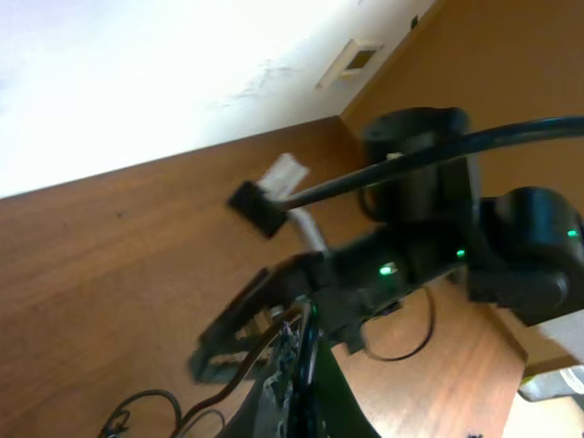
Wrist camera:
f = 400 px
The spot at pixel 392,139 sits 22.8 centimetres from the camera.
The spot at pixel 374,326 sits 74.6 centimetres from the camera.
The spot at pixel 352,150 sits 103.4 centimetres from the camera.
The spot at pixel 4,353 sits 44.1 centimetres from the camera.
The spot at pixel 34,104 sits 43.8 centimetres from the camera.
